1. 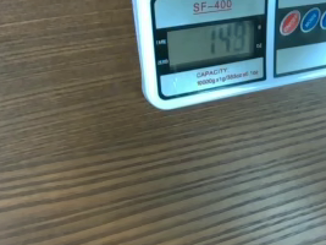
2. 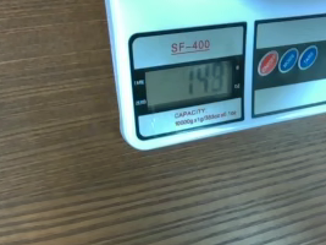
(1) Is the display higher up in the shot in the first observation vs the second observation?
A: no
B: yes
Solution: B: yes
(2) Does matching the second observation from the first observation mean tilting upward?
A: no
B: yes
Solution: B: yes
